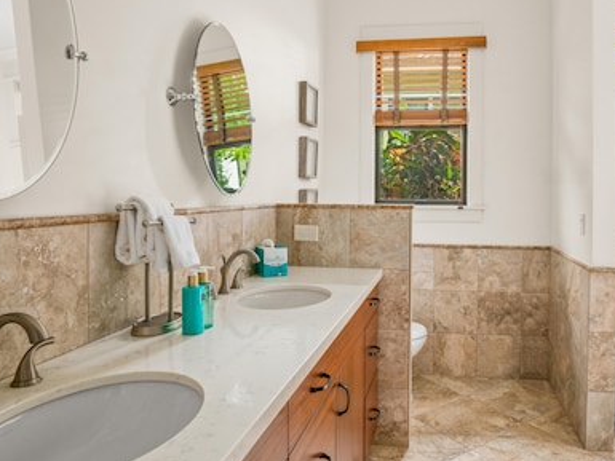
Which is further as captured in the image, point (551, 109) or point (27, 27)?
point (551, 109)

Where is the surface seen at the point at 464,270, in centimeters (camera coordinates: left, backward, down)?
(-106, -308, 27)

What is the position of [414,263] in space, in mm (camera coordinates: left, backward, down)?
(-736, -3150, 227)

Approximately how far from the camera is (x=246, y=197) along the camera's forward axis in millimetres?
2182

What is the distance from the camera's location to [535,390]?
2.81 m

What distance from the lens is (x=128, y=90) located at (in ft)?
4.76

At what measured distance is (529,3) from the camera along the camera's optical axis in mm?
2910

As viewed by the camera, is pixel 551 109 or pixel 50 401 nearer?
pixel 50 401

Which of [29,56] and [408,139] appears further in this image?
[408,139]

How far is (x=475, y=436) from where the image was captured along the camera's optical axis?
2333 millimetres

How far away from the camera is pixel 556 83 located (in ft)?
9.02

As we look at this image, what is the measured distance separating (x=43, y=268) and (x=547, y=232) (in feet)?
9.17

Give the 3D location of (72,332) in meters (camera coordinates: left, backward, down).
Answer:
(0.54, -1.22, 0.24)

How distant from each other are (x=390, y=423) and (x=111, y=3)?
79.9 inches

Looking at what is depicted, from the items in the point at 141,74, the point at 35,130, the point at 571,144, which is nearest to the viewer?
the point at 35,130

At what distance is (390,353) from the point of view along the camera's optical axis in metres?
2.26

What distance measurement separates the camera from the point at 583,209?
222 cm

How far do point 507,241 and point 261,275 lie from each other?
174 centimetres

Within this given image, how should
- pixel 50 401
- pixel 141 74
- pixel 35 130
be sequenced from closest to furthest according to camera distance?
pixel 50 401, pixel 35 130, pixel 141 74

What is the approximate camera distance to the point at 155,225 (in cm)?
135

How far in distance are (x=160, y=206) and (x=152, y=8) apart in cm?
65

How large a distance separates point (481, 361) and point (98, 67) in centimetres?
274

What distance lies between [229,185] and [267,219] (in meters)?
0.40
